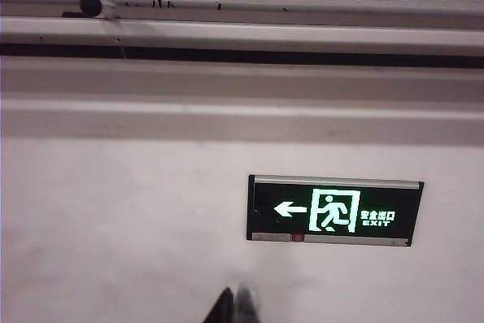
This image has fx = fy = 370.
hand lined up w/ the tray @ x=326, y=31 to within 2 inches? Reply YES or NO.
NO.
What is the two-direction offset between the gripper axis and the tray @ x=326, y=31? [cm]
right: 6.6, then up: 5.0
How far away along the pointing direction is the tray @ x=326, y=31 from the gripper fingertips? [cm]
26.6
